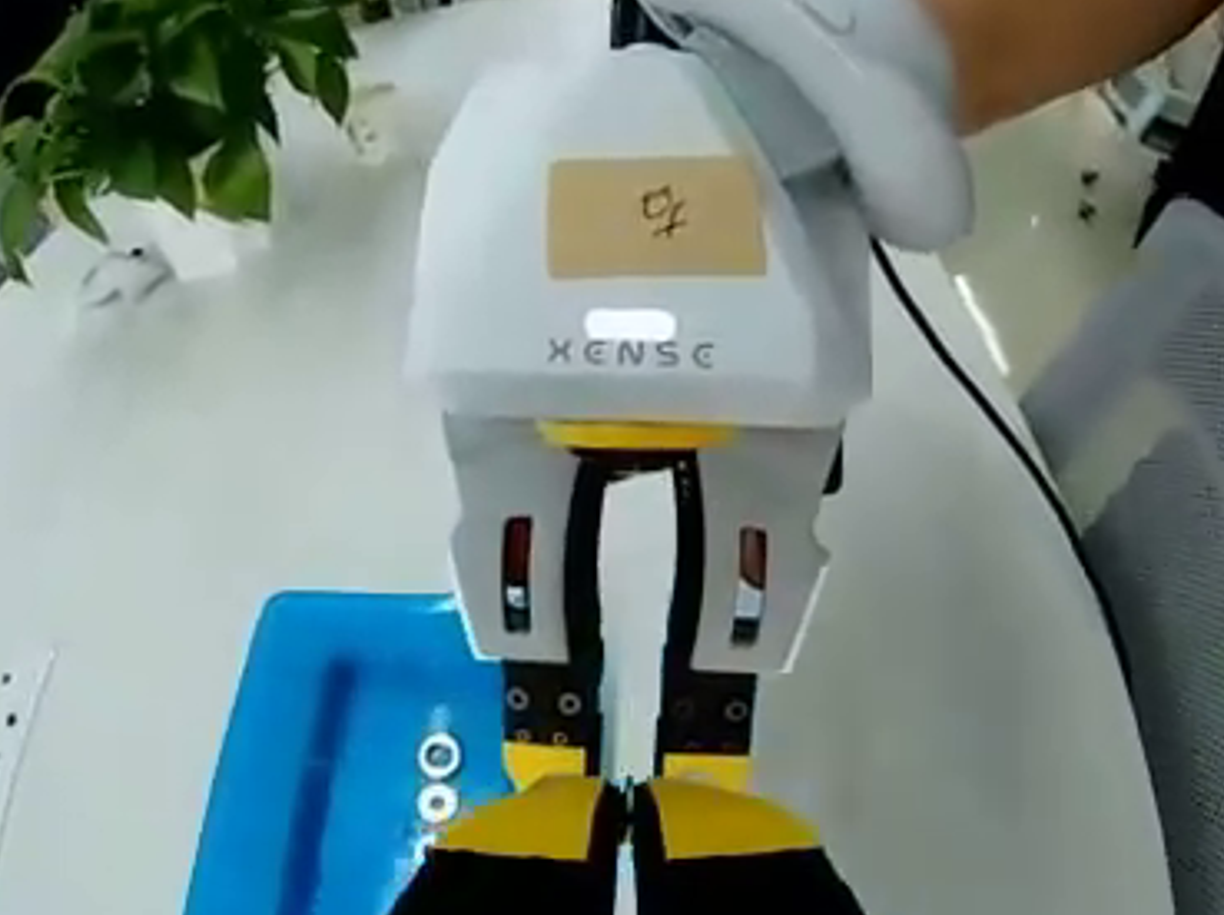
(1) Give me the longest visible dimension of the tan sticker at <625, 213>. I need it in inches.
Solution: Roughly 1.0 in at its longest.
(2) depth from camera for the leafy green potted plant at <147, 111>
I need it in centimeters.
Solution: The depth is 39.4 cm.
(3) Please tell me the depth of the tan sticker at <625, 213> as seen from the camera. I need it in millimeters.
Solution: 78 mm from the camera.
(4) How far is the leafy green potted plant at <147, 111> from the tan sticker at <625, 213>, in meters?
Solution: 0.537 m
